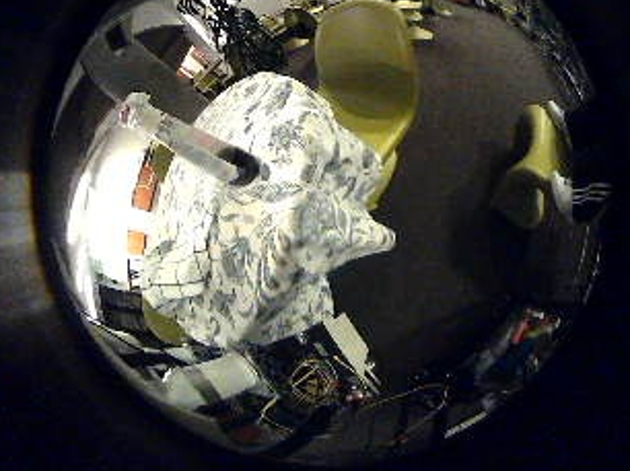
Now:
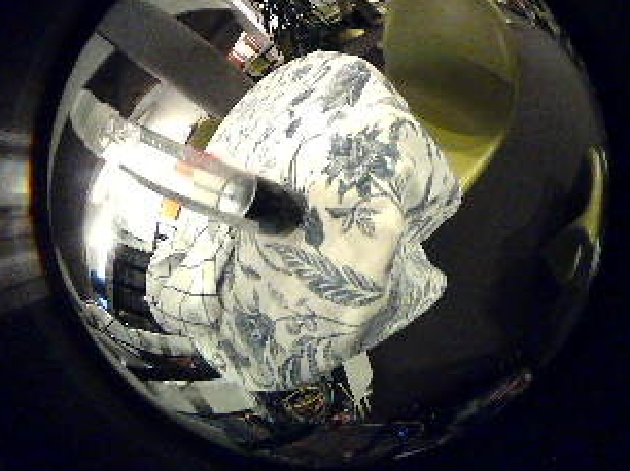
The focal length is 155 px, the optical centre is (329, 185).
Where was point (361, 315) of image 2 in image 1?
[292, 202]
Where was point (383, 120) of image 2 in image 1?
[296, 114]
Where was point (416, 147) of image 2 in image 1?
[320, 125]
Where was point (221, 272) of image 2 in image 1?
[208, 231]
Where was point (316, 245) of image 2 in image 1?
[267, 179]
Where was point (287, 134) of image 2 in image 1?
[245, 132]
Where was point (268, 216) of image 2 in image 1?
[241, 164]
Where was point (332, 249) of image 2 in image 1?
[275, 177]
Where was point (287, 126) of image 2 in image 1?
[244, 127]
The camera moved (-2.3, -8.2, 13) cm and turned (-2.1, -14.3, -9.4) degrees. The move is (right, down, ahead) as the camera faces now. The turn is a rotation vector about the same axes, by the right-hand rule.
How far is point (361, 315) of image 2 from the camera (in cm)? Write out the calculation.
Match in image 1: (292, 202)
Lens distortion: too large to triangulate
Depth ≈ 8.8 cm
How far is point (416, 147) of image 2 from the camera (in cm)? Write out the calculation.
Match in image 1: (320, 125)
Lens distortion: too large to triangulate
Depth ≈ 15.1 cm
